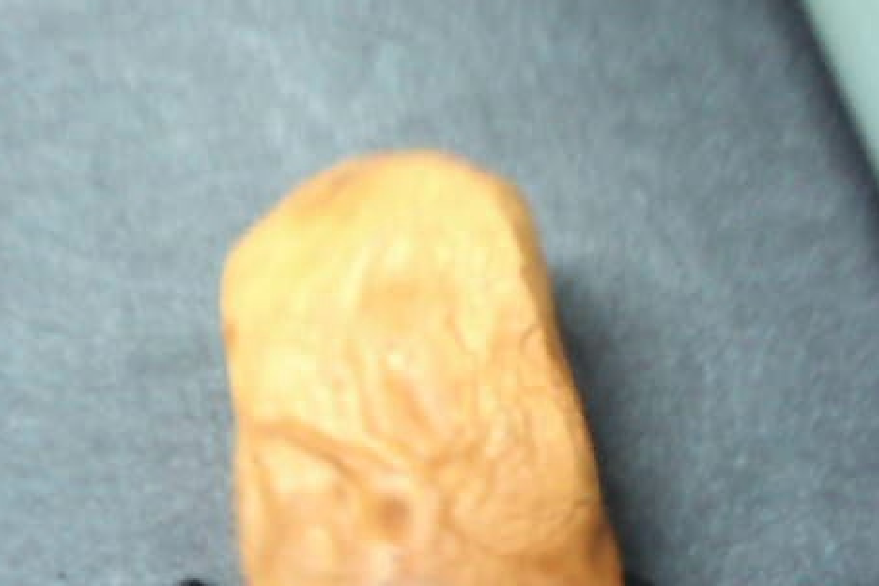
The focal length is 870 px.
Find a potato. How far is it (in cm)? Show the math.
Position in the image: (425, 558)
Endpoints: (235, 527), (590, 446)
Size in the image = √((590 - 235)² + (527 - 446)²) = 364 px
Real size ≈ 4.6 cm
Depth = focal length × real size / size in the image = 870 × 4.6 / 364 = 11.0 cm
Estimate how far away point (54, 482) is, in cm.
15.2
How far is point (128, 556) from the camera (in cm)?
14.9
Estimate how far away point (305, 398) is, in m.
0.110
